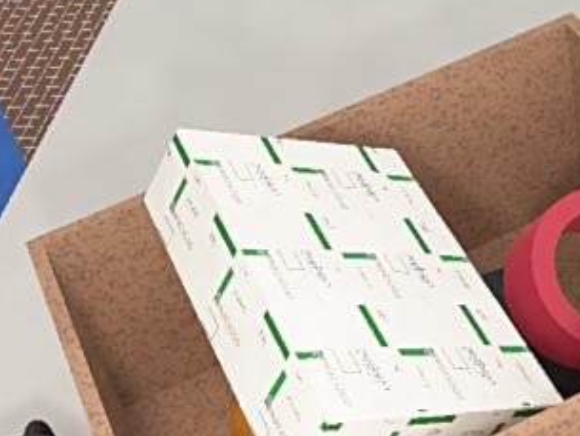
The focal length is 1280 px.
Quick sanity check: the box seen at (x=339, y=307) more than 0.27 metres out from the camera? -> Yes.
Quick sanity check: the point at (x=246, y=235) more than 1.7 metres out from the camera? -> No.
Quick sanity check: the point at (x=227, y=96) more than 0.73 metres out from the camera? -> Yes.
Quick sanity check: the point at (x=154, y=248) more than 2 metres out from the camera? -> No.
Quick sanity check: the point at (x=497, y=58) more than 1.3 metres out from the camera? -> No.
